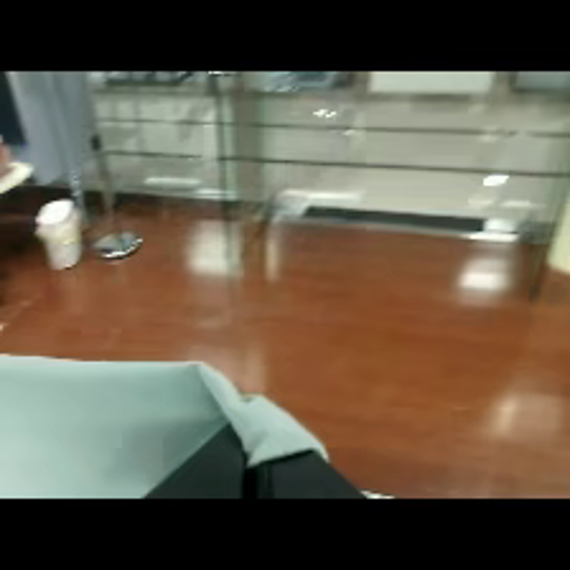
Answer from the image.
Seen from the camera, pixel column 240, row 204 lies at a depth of 1.49 metres.
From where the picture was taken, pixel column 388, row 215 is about 1.43 metres away.
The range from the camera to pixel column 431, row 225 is 1.39 metres.
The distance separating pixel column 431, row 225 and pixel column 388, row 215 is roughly 0.11 metres.
